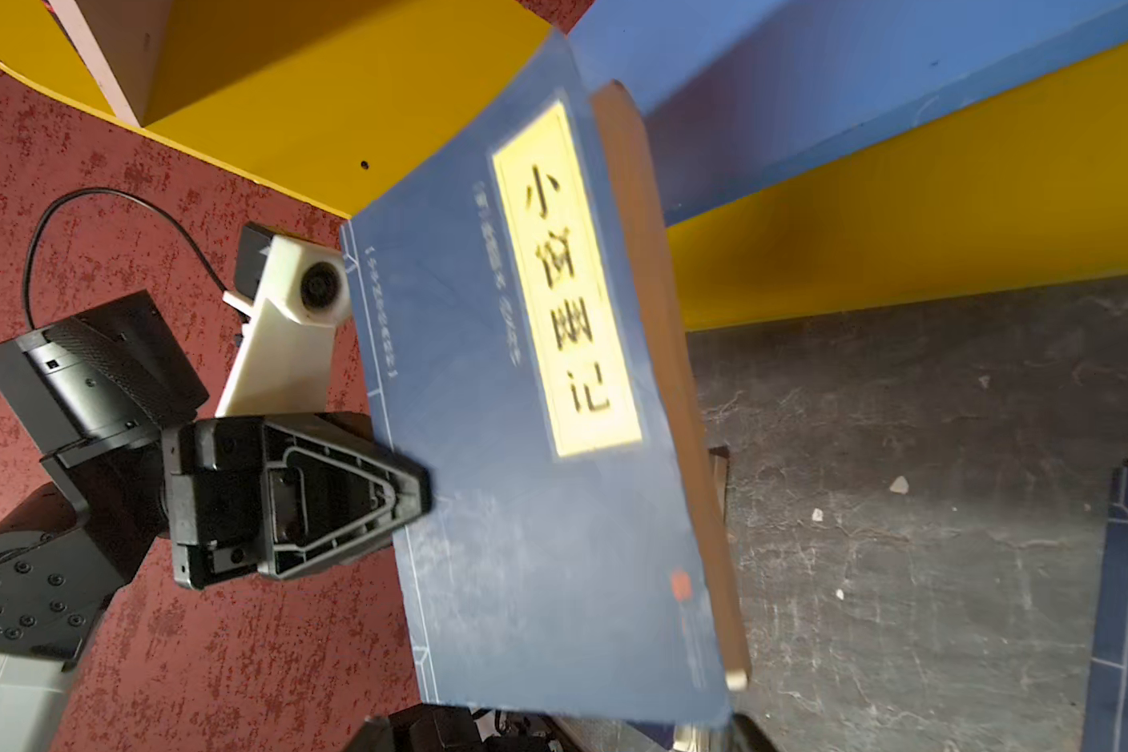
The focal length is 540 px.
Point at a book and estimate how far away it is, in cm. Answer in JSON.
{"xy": [565, 565], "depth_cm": 16.8}
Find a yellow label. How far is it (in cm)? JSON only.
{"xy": [581, 361], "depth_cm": 15.6}
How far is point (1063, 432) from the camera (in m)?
0.227
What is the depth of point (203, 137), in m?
0.351
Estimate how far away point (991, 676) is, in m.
0.231
